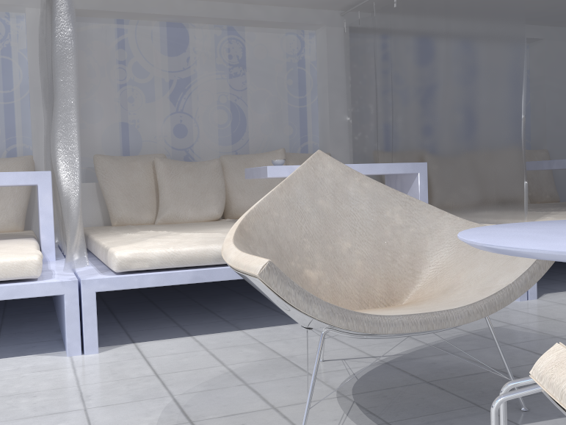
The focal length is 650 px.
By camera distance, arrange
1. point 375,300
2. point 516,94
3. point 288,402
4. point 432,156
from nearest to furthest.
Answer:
point 288,402
point 375,300
point 516,94
point 432,156

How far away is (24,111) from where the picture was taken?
14.8 feet

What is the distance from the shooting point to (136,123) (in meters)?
4.80

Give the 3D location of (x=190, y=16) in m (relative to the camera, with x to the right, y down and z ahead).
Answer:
(-0.67, -1.42, 4.74)

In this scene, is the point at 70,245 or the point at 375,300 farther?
the point at 70,245

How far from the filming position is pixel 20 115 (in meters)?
4.51

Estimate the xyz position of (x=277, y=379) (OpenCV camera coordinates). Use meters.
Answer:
(-0.02, 0.55, 2.15)

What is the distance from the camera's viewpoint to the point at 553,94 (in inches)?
235

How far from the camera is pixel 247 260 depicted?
62.3 inches

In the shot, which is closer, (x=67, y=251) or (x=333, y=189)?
(x=333, y=189)

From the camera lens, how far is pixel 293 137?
207 inches

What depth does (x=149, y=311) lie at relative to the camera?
11.3 ft

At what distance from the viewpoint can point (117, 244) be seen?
293cm

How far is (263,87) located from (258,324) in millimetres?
2623

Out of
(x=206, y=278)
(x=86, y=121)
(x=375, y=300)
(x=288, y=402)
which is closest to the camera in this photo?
(x=288, y=402)

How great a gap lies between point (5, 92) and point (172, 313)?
2.20m

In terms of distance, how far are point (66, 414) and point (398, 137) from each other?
10.3 ft

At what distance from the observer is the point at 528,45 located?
20.0ft

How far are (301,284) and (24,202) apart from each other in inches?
112

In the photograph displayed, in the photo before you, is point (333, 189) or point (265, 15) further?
point (265, 15)

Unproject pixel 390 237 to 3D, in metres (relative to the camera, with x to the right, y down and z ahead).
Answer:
(0.36, 0.08, 2.16)

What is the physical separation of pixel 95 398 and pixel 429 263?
1.14 metres

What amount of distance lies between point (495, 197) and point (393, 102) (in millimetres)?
1191
